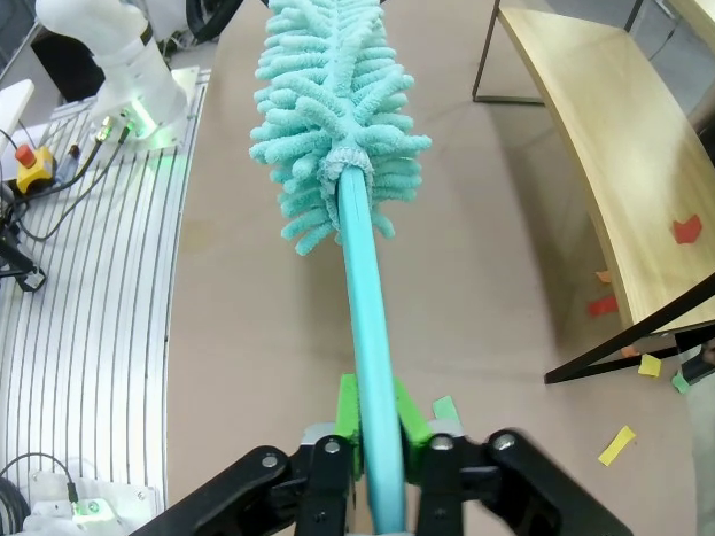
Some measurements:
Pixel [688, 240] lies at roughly 0.277 m from the camera.
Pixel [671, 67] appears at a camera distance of 1.983 m.
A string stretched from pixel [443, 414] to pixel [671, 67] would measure 3.010 m.
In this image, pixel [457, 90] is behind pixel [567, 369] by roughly 0.223 m.
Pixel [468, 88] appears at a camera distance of 0.565 m.
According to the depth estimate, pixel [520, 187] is 0.491 m from the camera.
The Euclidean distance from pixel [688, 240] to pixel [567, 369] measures 0.162 m.
